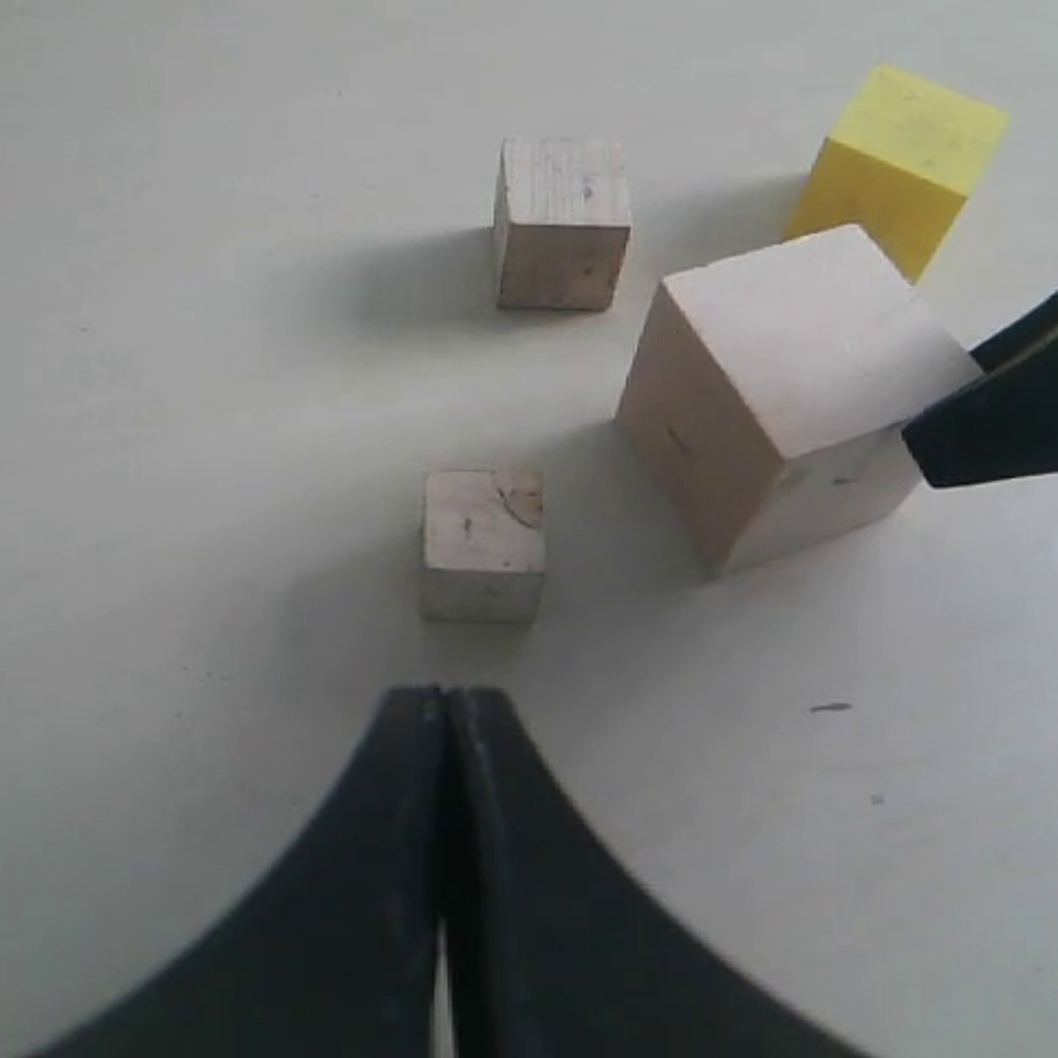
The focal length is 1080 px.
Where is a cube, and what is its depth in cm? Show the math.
Pixel: (787, 358)
Endpoints: (654, 473), (922, 304)
Size in the image = sqrt((922 - 654)**2 + (473 - 304)**2) = 317 px
Physical size ~ 10.6 cm
Depth = focal length * physical size / size in the image = 1080 * 10.6 / 317 = 36.1 cm
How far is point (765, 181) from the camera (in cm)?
51.1
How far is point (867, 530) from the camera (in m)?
0.412
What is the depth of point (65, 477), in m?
0.405
